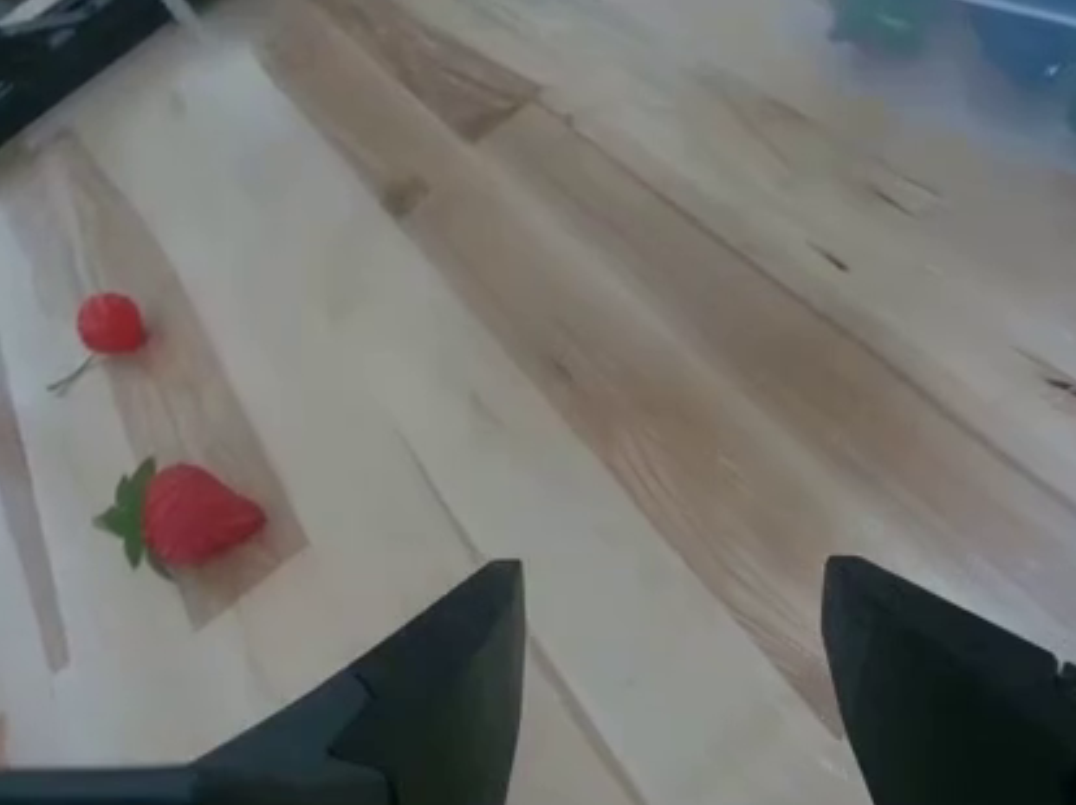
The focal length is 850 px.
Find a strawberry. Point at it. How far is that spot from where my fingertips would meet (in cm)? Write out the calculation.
Where the fingertips would meet: pixel (678, 587), depth ≈ 10.9 cm
Strawberry: pixel (180, 518), depth ≈ 26.3 cm
Ahead = object depth − fingertip depth = 26.3 − 10.9 = 15.4 cm
Right of the fingertips ≈ -14.1 cm
Down from the fingertips ≈ 0.5 cm
Total distance = √(ahead² + right² + down²) = √(15.4² + (-14.1)² + 0.5²) = 20.9 cm
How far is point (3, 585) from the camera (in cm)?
31.0
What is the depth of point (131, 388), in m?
0.34
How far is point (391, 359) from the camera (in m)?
0.30
